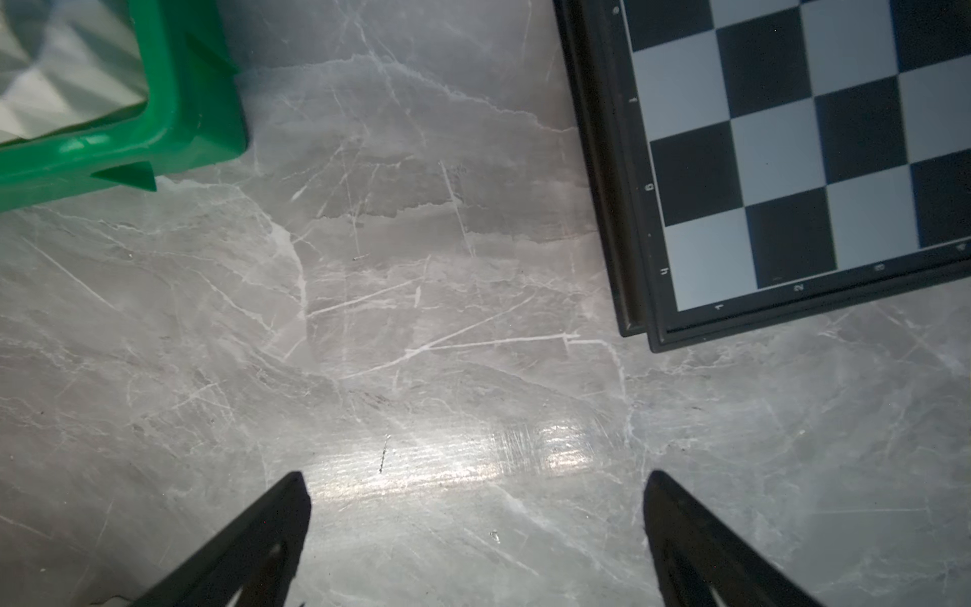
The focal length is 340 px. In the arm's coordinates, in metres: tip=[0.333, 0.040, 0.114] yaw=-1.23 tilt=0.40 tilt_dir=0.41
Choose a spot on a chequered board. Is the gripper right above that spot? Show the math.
Chequered board: pixel (807, 104)
Spot straight below the gripper: (482, 379)
Offset right in the picture: about 0.140 m
Offset up in the picture: about 0.125 m
Picture right, in the arm's axes = (cos(yaw), sin(yaw)) = (cos(-1.23), sin(-1.23)) = (0.334, -0.942)
Picture up, in the arm's axes = (-sin(yaw), cos(yaw)) = (0.942, 0.334)
Move = offset right * picture right + offset up * picture up = 0.140 * (0.334, -0.942) + 0.125 * (0.942, 0.334) = (0.165, -0.090) m
Goal = tip + move = (0.333, 0.040) + (0.165, -0.090) = (0.498, -0.050) m
Length of the move = sqrt(0.165^2 + (-0.090)^2) = 0.188 m
Lined up (within 0.02 m)? 0.188 >= 0.02, so no
